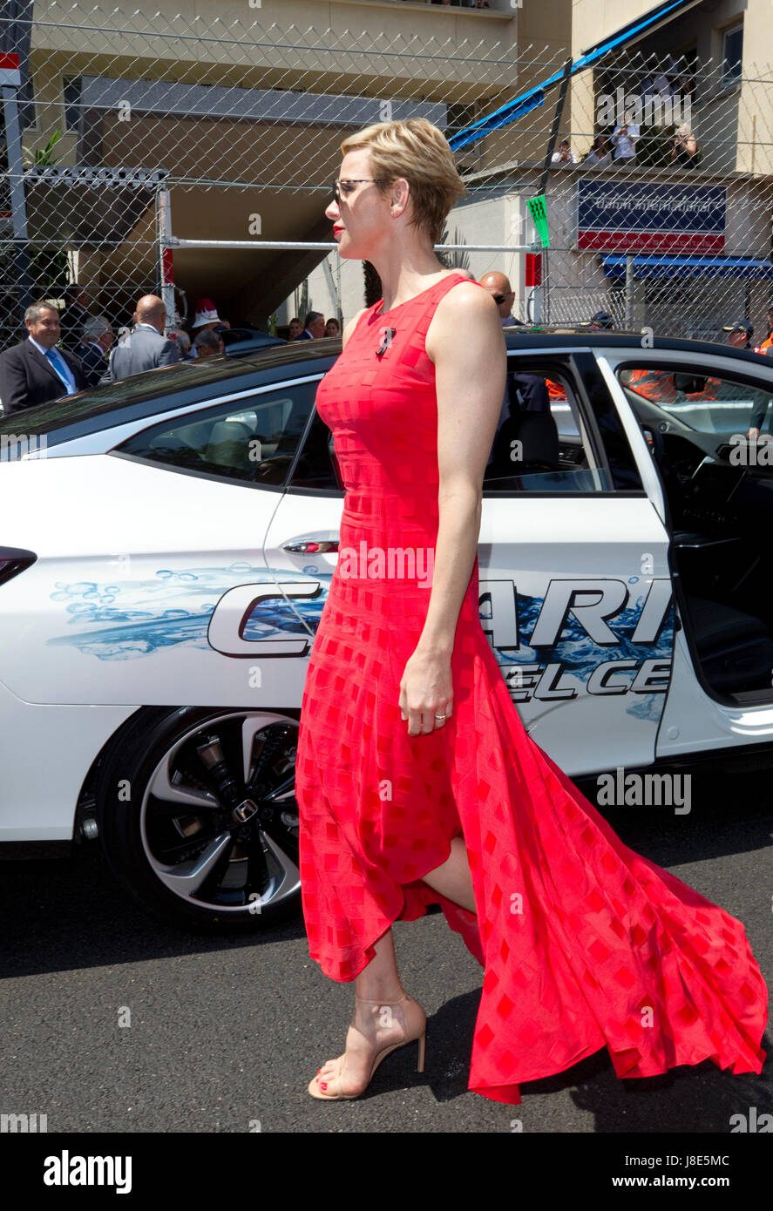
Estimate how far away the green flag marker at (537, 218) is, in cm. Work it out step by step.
Edge pixels: (537, 196), (542, 248)
Real span across the line of sight: about 36.3 cm
Span in pixels = sqrt((542 - 537)^2 + (248 - 196)^2) = 52 px
Focal length: about 1140 px
Distance from the camera = focal length * real span / span in pixels = 1140 * 36.3 / 52 = 795.8 cm
